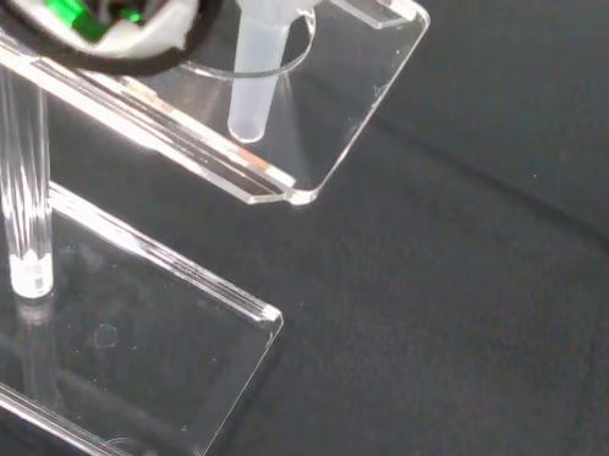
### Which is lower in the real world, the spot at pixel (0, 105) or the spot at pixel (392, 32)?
spot at pixel (0, 105)

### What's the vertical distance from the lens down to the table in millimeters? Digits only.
304

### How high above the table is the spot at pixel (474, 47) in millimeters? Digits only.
0

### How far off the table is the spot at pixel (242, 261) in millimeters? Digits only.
0

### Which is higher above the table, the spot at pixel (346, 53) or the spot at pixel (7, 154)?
spot at pixel (346, 53)

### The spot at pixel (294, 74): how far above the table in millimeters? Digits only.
187

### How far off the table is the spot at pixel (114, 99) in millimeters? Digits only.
183

